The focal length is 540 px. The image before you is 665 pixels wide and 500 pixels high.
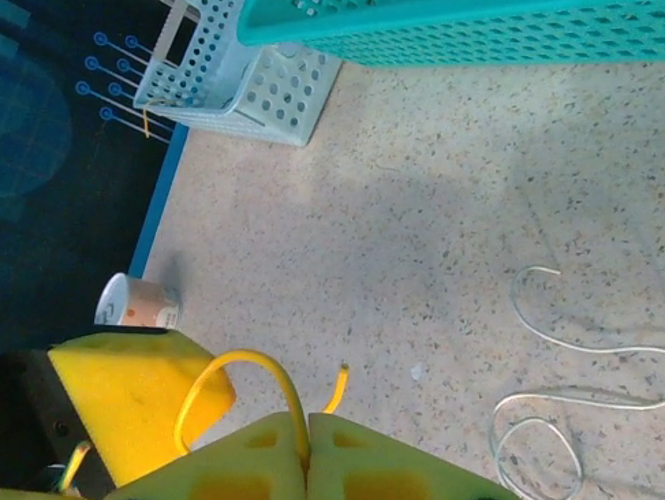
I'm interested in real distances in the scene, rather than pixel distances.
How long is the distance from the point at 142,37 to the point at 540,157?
0.632m

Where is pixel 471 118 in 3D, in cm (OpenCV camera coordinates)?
(8.7, -8.3, 33.9)

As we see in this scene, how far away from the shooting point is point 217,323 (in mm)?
488

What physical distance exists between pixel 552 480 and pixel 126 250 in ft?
2.071

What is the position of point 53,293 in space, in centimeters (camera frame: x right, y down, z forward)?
(-36.1, 5.6, 67.0)

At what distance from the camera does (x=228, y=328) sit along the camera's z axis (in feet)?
1.548

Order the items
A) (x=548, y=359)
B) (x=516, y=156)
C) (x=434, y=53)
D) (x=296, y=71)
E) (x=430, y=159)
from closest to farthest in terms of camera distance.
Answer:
(x=548, y=359) → (x=516, y=156) → (x=434, y=53) → (x=430, y=159) → (x=296, y=71)

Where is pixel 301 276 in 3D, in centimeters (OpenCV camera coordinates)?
(-2.5, 2.1, 41.8)

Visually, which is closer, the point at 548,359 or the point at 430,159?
the point at 548,359

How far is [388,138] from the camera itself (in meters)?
0.390

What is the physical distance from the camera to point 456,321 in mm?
300

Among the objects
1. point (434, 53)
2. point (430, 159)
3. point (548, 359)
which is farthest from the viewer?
point (430, 159)

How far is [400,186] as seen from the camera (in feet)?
1.204

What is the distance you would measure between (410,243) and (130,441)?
22.2 cm

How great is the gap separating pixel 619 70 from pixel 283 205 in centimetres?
27.4

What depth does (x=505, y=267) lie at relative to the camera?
289 mm

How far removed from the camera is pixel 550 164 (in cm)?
28.8

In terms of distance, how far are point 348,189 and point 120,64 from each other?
479 mm

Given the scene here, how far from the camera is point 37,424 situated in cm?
17.5

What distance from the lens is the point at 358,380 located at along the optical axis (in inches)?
13.37

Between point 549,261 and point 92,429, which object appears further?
point 549,261

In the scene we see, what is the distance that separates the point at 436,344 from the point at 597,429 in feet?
0.307

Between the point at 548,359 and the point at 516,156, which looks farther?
the point at 516,156
